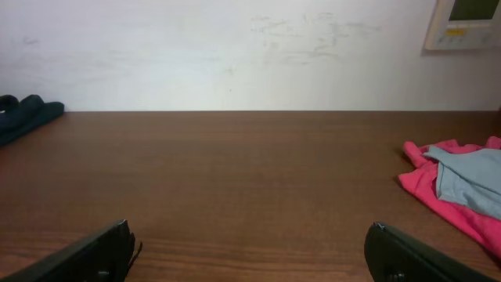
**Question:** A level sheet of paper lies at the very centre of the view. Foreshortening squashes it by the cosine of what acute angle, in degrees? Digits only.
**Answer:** 60

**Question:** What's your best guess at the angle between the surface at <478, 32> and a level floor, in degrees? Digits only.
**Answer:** 90

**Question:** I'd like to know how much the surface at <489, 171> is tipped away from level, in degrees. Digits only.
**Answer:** 5

